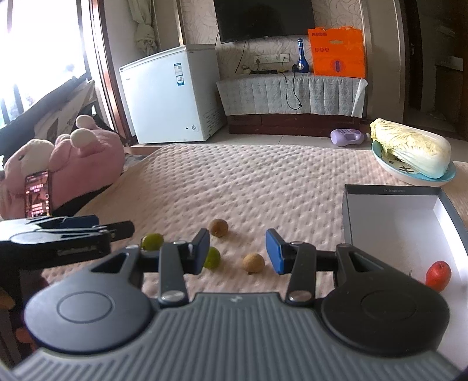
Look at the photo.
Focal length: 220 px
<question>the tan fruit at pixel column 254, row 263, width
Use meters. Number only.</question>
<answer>0.026</answer>
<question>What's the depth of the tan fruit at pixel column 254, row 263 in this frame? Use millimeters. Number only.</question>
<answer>224</answer>
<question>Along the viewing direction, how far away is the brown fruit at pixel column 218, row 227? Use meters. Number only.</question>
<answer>0.281</answer>
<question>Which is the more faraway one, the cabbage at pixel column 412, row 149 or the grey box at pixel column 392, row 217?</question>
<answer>cabbage</answer>
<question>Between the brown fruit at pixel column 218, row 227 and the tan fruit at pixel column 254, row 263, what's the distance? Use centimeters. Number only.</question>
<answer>7.6</answer>
